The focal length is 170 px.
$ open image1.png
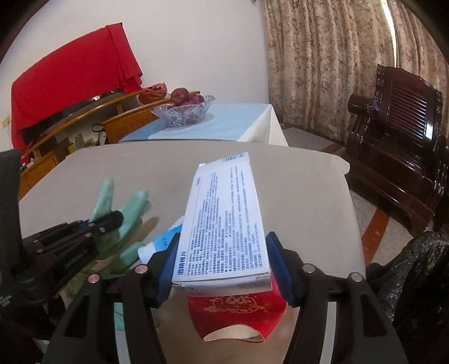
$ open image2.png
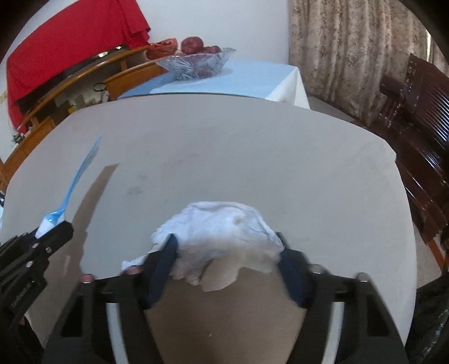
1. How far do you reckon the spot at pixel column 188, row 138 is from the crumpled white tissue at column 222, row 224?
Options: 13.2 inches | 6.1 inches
6.1 inches
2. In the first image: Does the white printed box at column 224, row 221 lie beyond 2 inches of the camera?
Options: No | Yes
Yes
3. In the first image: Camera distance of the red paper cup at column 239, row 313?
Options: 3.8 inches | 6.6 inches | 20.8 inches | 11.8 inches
3.8 inches
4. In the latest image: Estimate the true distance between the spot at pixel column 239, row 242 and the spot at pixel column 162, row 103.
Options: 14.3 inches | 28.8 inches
14.3 inches
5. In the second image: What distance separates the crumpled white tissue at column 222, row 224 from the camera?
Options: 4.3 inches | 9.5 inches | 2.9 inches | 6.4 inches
4.3 inches
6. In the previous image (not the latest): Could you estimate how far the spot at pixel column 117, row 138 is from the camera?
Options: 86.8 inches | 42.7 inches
42.7 inches
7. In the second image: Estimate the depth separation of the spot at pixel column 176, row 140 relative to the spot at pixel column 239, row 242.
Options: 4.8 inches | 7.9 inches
4.8 inches
